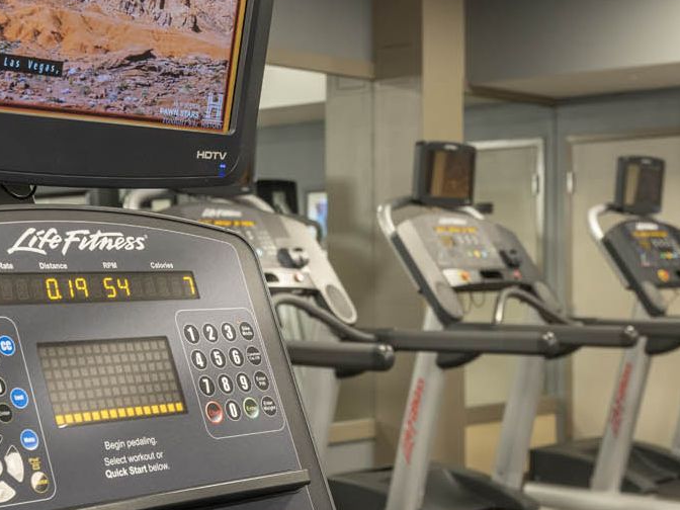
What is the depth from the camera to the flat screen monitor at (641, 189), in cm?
607.0
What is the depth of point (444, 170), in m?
5.102
